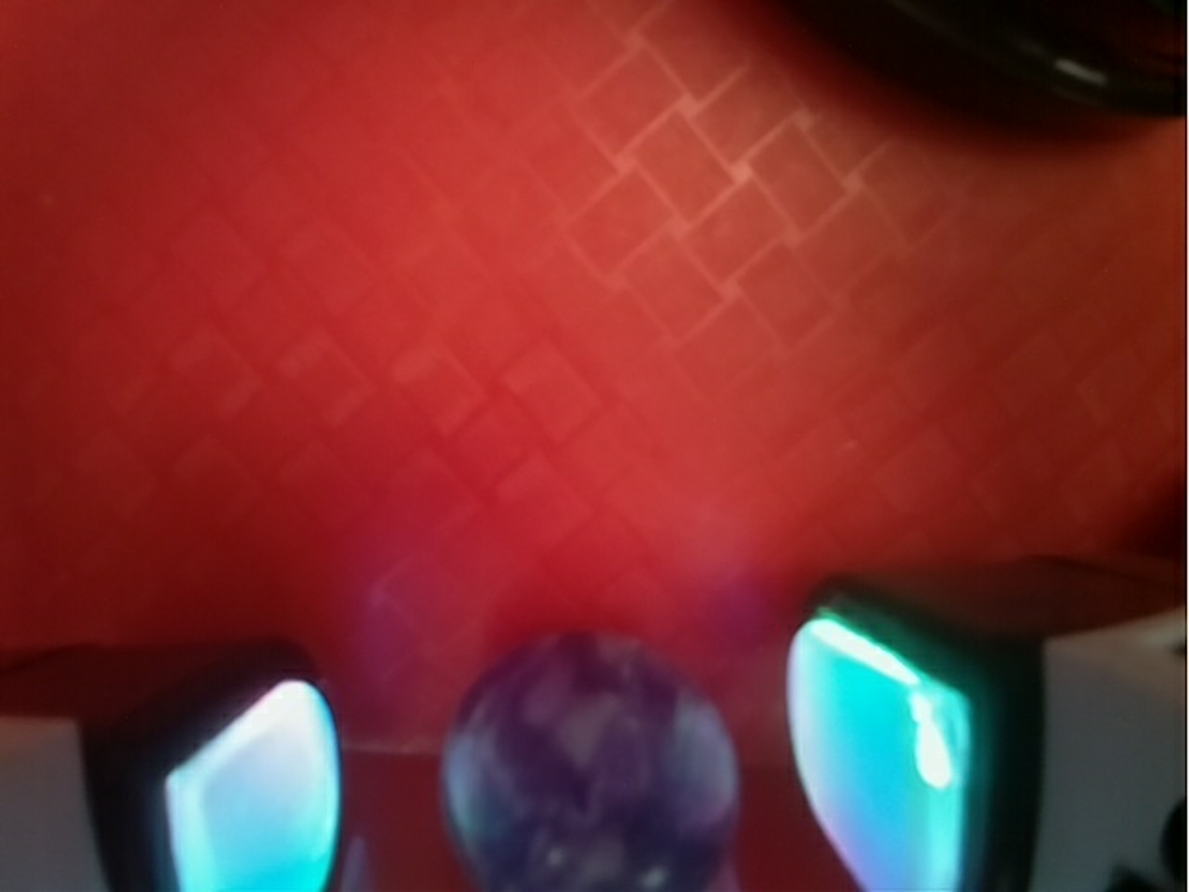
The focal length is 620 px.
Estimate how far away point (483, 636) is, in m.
0.065
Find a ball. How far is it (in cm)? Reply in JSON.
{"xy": [591, 760], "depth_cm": 4.5}
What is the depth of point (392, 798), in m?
0.063
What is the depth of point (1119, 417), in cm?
6.2
